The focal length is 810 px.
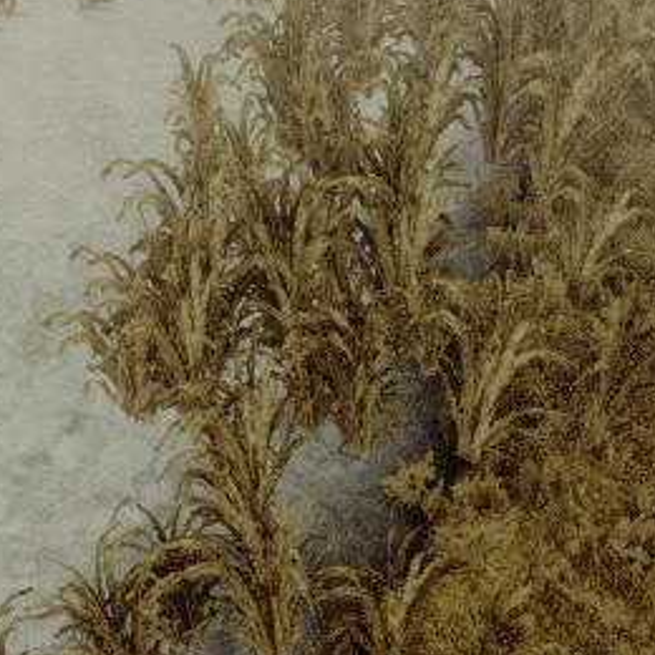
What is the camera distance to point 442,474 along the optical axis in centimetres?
584

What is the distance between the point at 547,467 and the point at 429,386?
3.70ft

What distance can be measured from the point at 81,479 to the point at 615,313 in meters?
3.83

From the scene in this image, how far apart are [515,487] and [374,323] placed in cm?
160

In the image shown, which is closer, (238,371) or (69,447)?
(238,371)

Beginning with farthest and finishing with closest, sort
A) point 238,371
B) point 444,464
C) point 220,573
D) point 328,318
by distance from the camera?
point 444,464, point 328,318, point 238,371, point 220,573

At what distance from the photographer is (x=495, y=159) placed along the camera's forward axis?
8.27 m

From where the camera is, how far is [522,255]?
7145 millimetres

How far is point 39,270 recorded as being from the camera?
7.51 meters

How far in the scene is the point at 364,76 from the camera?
9.03 metres

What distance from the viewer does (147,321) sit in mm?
5081

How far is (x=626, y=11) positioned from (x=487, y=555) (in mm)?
6063

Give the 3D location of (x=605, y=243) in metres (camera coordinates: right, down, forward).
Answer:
(2.29, -0.72, 6.52)

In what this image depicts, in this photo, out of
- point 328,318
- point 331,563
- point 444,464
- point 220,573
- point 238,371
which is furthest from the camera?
point 444,464

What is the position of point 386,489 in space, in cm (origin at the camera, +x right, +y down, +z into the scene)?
(40, 103, 558)

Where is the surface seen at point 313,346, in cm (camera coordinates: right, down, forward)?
(-8, 8, 519)

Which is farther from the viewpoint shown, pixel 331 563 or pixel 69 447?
pixel 69 447

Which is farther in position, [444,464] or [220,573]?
[444,464]

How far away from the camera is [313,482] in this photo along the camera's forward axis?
19.2 feet

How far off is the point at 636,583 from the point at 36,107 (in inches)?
321

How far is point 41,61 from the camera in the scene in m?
10.3

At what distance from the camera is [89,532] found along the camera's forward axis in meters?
5.68

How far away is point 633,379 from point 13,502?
4.29 metres
